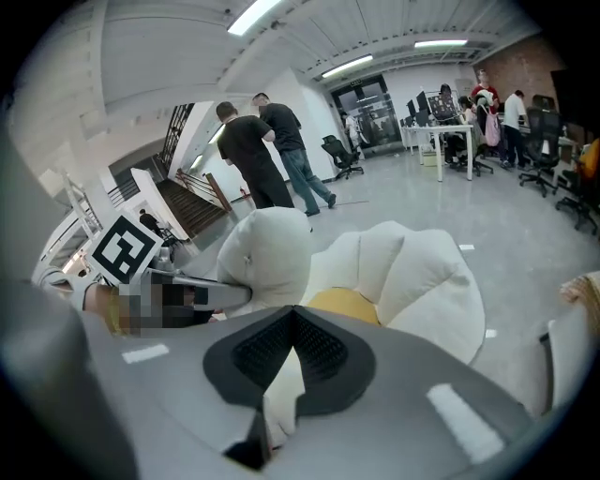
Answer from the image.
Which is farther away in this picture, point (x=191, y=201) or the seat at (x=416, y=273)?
point (x=191, y=201)

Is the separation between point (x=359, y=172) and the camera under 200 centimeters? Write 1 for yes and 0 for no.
0

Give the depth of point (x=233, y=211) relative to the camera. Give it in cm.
371 centimeters

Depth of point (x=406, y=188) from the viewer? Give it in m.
1.63 meters

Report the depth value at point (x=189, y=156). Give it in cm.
403 centimeters

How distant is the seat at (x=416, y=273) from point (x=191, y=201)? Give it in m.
5.80 meters

